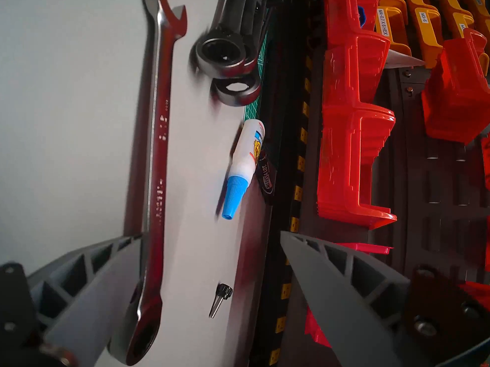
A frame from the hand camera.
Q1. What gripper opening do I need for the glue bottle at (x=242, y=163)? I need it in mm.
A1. I'd estimate 24 mm.

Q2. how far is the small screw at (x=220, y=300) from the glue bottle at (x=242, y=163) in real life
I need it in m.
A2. approx 0.130 m

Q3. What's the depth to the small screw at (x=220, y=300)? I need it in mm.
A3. About 219 mm from the camera.

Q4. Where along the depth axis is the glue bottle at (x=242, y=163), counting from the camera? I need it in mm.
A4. 219 mm.

